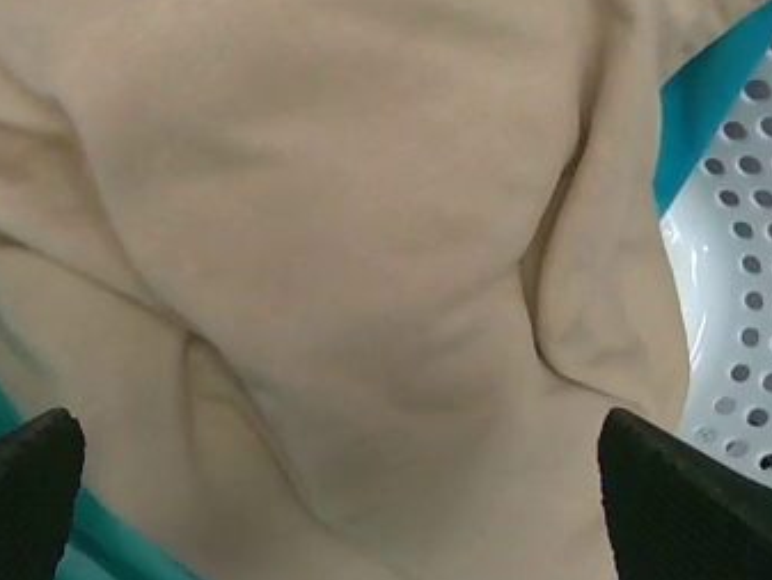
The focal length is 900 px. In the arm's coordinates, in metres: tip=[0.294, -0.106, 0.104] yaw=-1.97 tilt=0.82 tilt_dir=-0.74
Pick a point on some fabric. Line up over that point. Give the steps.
Fabric: at (255, 69)
Going straight down, the gripper lands at: (324, 422)
Offset right in the image ≈ -0.012 m
Offset up in the image ≈ 0.058 m
Image right, in the arm's axes = (cos(yaw), sin(yaw)) = (cos(-1.97), sin(-1.97)) = (-0.389, -0.921)
Image up, in the arm's axes = (-sin(yaw), cos(yaw)) = (0.921, -0.389)
Move = offset right × image right + offset up × image up = -0.012 × (-0.389, -0.921) + 0.058 × (0.921, -0.389) = (0.058, -0.012) m
Goal = tip + move = (0.294, -0.106) + (0.058, -0.012) = (0.352, -0.118) m
Length of the move = √(0.058² + (-0.012)²) = 0.059 m
Lined up already (within 0.02 m)? 0.059 ≥ 0.02, so no
